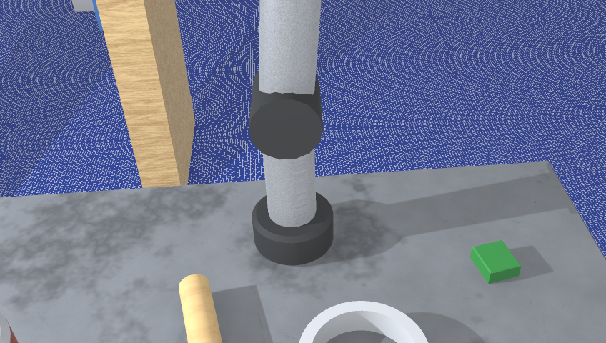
What's the length of the vector from the point at <412, 38> to the block located at <495, 261>? Give it in cm. Roughly is fine.
242
Out of the point at <412, 38> and the block located at <495, 261>, which is closer in?
block located at <495, 261>
what's the real distance the point at <488, 276> to the point at <210, 305>
Give it in cm. Roughly is fine.
23
Depth of the point at <227, 104> from the viewer? Give it in cm. Roughly is fine.
247
I wonder if the point at <489, 262> is further away from the camera than the point at <430, 81>. Return a boolean.
False
